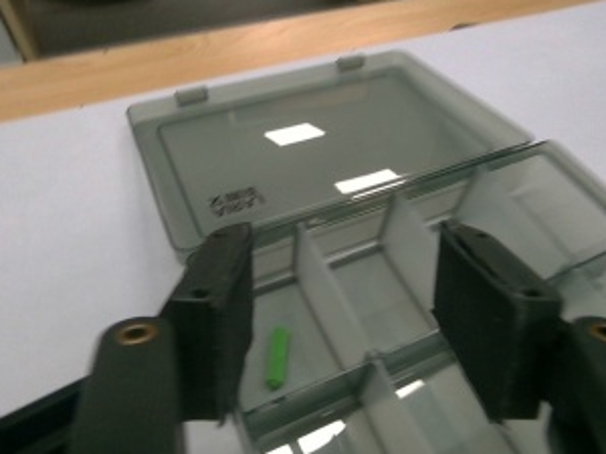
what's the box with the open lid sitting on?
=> a flat white surface
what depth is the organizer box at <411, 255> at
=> about 202 millimetres
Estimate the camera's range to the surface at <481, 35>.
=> about 373 millimetres
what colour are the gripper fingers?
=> black / dark grey
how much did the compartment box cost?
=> Can't tell the price of the box from a photo.
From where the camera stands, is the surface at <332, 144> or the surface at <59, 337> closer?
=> the surface at <59, 337>
